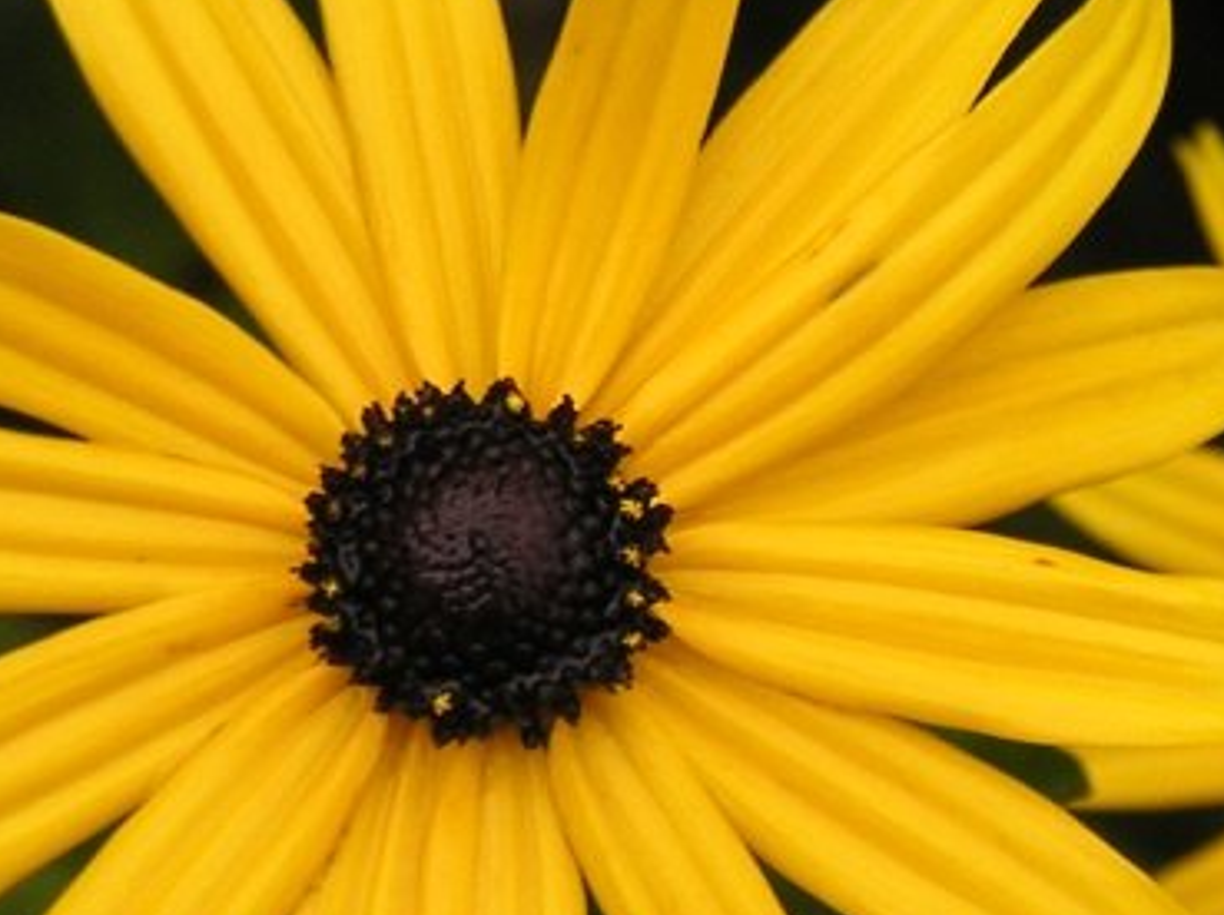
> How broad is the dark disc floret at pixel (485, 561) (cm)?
Roughly 1.4 cm
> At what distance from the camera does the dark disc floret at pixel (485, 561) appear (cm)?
Roughly 21.3 cm
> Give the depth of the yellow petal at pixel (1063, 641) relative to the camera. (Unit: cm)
Roughly 20.8 cm
